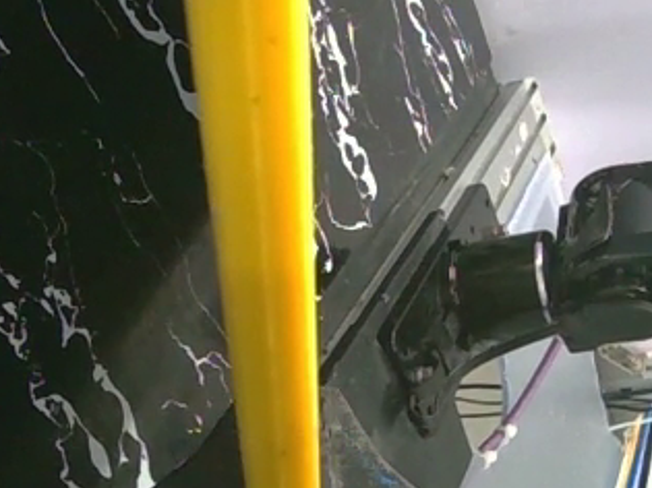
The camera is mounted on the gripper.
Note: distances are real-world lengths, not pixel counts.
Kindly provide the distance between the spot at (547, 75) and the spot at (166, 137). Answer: About 495 mm
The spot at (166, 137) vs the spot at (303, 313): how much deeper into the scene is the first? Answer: About 279 mm
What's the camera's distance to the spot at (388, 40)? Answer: About 540 mm
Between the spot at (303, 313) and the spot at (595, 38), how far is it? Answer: About 724 mm
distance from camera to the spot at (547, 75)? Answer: About 761 mm
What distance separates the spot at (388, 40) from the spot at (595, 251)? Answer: About 178 mm
